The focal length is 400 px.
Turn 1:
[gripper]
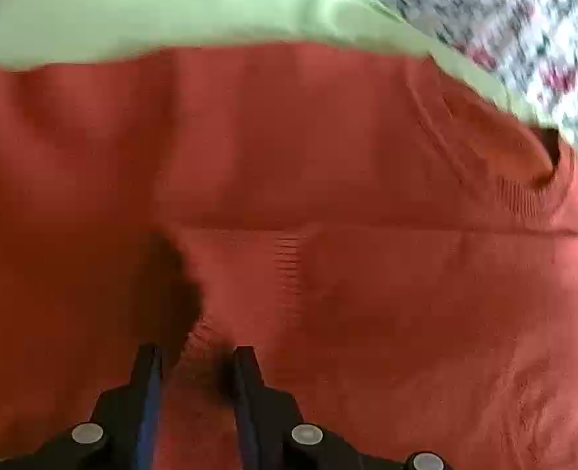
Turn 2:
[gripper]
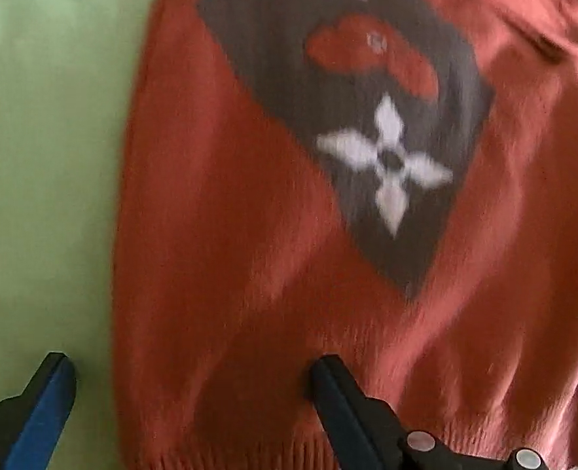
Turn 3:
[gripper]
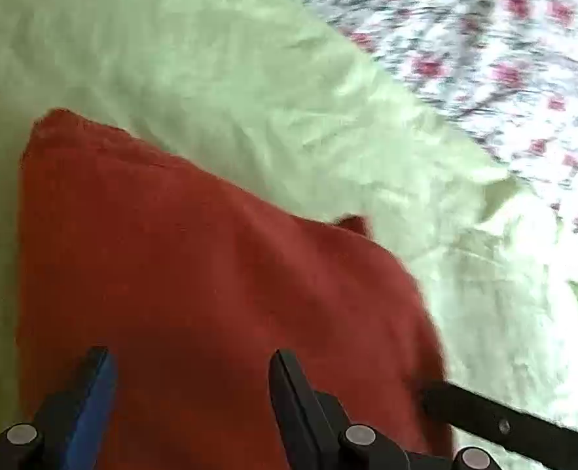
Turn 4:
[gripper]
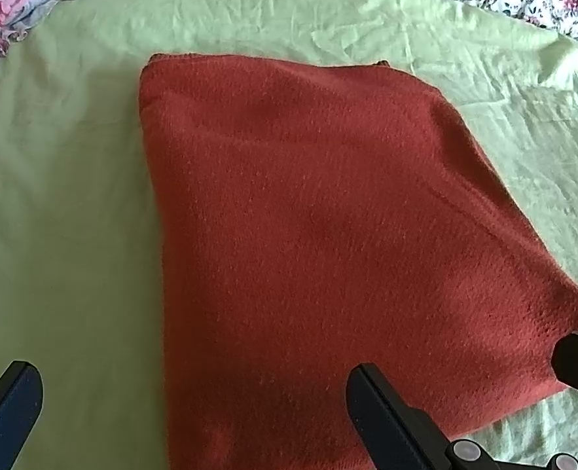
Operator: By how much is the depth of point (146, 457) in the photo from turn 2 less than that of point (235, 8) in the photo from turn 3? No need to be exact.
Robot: 197 millimetres.
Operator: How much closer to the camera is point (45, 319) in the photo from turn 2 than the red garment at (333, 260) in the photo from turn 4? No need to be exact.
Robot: 66 millimetres.
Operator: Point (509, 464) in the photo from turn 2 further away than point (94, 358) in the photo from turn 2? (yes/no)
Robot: No.
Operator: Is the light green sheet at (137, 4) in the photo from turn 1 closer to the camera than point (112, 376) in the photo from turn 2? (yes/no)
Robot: No.
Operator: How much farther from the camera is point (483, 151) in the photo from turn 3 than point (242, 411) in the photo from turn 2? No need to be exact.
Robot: 385 millimetres.
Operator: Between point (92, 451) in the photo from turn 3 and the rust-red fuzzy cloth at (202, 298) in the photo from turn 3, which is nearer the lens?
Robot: Point (92, 451) in the photo from turn 3.
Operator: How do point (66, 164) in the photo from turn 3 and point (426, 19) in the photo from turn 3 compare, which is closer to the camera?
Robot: Point (66, 164) in the photo from turn 3.
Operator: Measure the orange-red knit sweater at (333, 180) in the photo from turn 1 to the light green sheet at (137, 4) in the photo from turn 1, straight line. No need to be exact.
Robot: 141 millimetres.
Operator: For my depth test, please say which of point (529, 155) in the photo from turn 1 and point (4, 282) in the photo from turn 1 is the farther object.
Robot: Point (529, 155) in the photo from turn 1.
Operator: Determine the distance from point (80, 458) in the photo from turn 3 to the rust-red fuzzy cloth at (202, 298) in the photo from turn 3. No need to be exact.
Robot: 92 millimetres.
